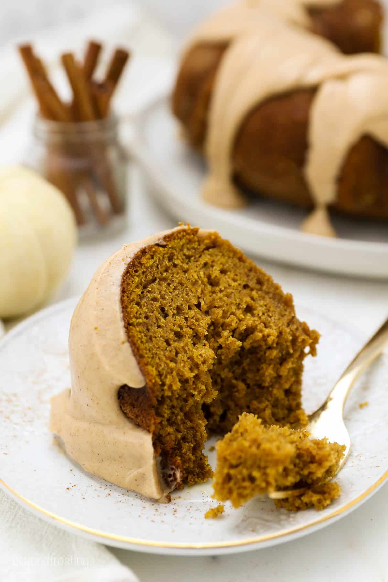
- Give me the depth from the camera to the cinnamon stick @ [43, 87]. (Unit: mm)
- 554 millimeters
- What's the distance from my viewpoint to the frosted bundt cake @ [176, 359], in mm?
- 387 millimeters
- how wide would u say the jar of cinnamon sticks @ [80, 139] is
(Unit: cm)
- 5.0 centimeters
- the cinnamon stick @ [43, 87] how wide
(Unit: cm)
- 1.0 centimeters
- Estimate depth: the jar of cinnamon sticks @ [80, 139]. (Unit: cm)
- 57.0 centimeters
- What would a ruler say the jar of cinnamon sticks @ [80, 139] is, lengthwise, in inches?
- 4.0 inches
